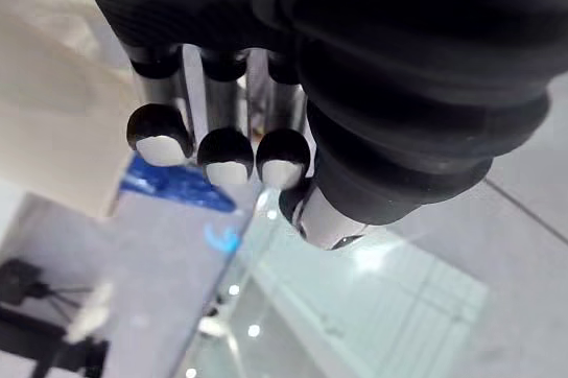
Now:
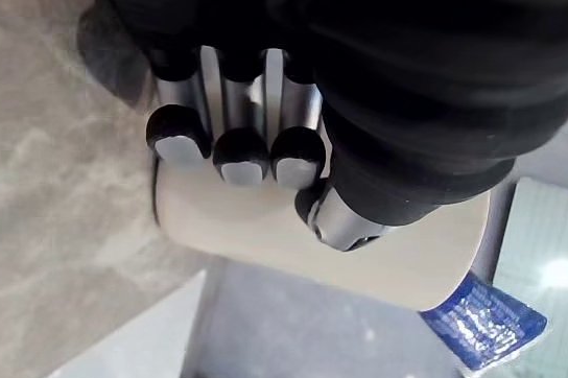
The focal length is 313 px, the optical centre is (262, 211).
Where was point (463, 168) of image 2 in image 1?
on the gripper
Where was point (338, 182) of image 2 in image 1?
on the gripper
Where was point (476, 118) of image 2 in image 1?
on the gripper
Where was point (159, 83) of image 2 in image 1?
on the gripper
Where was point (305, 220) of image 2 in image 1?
on the gripper
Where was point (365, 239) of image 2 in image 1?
on the gripper
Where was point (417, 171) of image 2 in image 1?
on the gripper
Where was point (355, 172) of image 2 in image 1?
on the gripper
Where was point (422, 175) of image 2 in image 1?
on the gripper
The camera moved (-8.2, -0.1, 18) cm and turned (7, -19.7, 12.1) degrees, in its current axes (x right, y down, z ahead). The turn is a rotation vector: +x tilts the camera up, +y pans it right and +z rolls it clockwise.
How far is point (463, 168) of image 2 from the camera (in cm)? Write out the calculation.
Same point in image 1: it moves with the camera, so can't triangulate
Estimated depth: about 6.2 cm
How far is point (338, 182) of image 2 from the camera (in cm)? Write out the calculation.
Same point in image 1: it moves with the camera, so can't triangulate
Estimated depth: about 8.4 cm
